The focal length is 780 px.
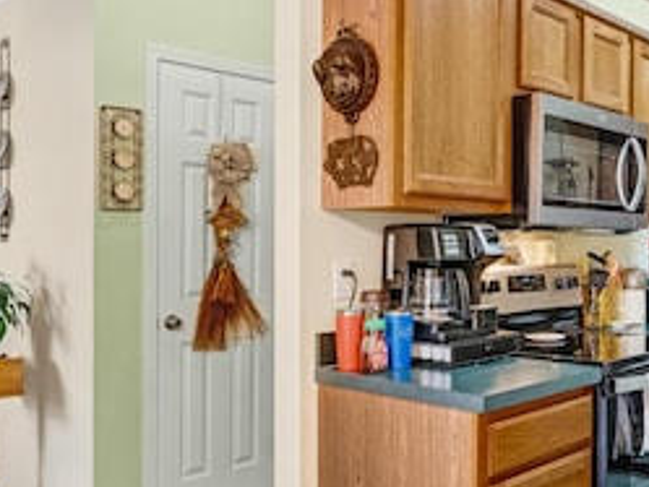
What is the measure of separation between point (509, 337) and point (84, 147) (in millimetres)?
1976

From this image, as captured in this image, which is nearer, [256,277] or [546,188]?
[546,188]

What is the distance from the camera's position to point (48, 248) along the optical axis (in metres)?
3.71

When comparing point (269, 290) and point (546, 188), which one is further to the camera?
point (269, 290)

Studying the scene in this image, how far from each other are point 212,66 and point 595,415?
2424 millimetres

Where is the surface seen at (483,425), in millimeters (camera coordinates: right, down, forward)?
(400, 454, 1877)

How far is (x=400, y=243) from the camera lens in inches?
99.0

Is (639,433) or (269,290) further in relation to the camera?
(269,290)

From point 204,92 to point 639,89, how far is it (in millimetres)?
1964

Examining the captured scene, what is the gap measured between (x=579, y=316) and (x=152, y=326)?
1846mm

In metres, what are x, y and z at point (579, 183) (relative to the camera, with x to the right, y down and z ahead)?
(0.93, -0.22, 2.71)

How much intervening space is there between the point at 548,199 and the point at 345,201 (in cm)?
74

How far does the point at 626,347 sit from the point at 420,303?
0.78 metres

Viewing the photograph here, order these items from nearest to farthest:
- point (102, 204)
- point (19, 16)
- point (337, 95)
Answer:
point (337, 95)
point (102, 204)
point (19, 16)

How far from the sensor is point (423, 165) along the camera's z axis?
2242 mm

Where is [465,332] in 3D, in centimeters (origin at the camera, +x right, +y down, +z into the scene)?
(44, 28, 236)

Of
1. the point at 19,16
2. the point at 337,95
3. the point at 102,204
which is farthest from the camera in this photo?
the point at 19,16

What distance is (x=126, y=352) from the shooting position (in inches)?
137

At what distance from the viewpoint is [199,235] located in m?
3.74

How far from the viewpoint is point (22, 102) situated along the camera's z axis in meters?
3.97

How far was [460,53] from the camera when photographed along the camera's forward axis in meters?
2.35

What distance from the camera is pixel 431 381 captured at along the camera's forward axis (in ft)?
6.75

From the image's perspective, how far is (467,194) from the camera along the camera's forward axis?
7.80 ft
